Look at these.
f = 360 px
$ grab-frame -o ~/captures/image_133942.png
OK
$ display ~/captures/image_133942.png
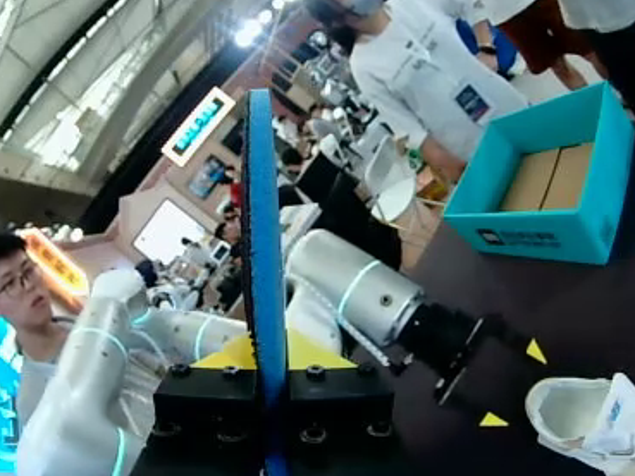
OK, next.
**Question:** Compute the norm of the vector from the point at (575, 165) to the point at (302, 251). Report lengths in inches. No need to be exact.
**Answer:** Estimated: 24in.

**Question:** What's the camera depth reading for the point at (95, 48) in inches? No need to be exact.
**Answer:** It's about 195in away.

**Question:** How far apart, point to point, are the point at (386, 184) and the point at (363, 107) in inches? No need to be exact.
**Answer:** Roughly 116in in a straight line.

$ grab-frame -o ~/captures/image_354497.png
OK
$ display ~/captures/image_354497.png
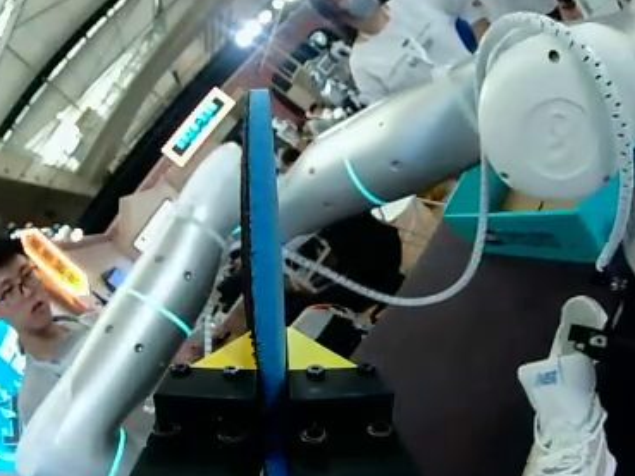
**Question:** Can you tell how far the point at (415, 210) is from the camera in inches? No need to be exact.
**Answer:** 99in from the camera.

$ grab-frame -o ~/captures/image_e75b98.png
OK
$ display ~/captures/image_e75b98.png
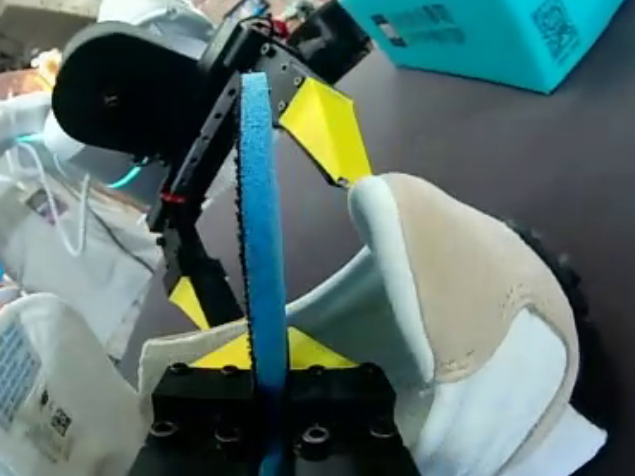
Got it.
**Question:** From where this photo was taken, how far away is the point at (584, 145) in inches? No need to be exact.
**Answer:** About 7in from the camera.

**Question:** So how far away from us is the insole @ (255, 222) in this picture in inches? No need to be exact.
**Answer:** The insole @ (255, 222) sits about 3in away.

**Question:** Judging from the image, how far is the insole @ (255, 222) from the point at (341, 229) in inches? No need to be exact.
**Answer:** Looks like 10in.

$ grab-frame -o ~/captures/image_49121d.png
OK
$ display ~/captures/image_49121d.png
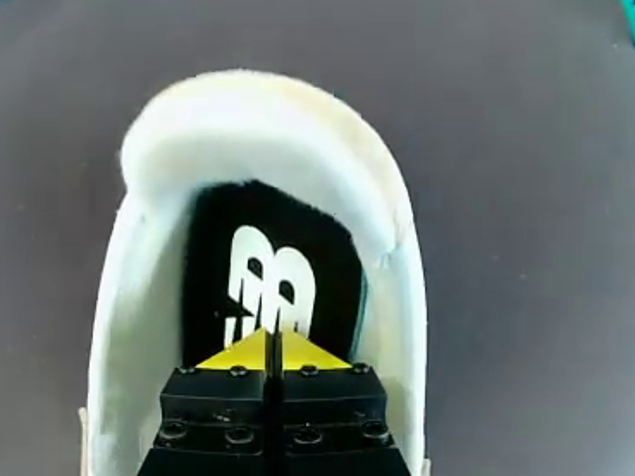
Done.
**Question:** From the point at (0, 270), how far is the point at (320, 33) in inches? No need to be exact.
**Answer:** About 9in, straight-line.

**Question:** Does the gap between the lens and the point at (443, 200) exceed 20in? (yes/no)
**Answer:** no

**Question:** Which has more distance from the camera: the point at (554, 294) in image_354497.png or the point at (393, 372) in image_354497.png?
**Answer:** I'd go with the point at (393, 372) in image_354497.png.

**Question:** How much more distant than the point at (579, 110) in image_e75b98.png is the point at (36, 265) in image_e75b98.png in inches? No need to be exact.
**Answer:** I'd say 18in.

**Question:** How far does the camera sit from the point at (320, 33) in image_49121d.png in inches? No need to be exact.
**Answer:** Around 7in.

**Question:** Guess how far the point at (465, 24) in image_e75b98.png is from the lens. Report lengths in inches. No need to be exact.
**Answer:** Depth: 10in.

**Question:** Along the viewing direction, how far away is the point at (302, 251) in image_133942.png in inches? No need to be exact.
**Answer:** Approximately 20in.

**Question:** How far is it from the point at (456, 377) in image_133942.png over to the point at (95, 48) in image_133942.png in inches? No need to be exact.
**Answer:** I get 279in.

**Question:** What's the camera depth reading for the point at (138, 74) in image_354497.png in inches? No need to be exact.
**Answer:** Approximately 230in.

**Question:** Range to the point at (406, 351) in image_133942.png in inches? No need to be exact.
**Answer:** 17in.

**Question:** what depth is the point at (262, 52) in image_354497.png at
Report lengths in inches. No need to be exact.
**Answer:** Somewhere near 263in.

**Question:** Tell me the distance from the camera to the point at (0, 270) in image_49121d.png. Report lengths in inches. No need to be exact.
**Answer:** Somewhere near 6in.

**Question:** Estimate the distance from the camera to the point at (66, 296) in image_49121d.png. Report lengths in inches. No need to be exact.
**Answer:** Somewhere near 6in.

